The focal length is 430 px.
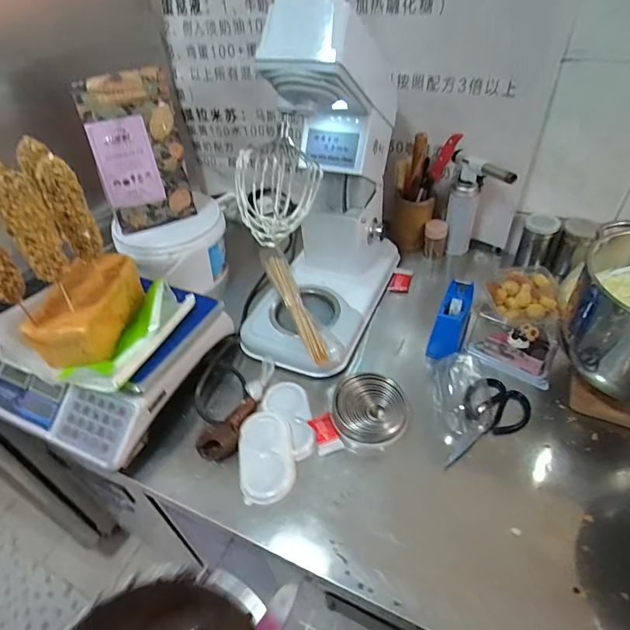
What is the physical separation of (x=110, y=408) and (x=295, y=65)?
0.577m

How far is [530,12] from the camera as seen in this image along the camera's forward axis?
713 mm

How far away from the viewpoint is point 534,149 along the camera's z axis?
85.3cm

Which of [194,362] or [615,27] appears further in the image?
[615,27]

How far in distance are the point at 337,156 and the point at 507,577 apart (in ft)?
2.282

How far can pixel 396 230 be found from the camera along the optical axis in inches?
40.71

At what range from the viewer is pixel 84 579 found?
49.97 inches

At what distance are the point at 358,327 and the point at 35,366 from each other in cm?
55.6

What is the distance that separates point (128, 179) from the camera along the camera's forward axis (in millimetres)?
833

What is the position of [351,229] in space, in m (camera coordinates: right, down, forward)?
(0.069, -0.165, 0.831)

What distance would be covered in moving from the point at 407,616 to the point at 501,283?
2.008ft

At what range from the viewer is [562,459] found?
667mm

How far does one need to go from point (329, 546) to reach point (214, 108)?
98.7 cm

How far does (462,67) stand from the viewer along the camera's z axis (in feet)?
2.677

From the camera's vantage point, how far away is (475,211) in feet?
3.150

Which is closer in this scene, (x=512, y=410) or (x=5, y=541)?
(x=512, y=410)

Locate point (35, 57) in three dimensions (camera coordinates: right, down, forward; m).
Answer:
(-0.549, -0.505, 0.848)

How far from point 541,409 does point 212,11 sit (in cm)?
101.4

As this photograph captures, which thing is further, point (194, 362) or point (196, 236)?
point (196, 236)

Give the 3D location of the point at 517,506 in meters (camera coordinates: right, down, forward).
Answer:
(0.294, 0.278, 0.628)

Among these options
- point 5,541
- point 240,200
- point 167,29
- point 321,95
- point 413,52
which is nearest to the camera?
point 321,95

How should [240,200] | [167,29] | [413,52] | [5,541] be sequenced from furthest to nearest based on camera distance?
[5,541]
[167,29]
[413,52]
[240,200]

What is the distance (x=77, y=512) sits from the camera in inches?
44.49
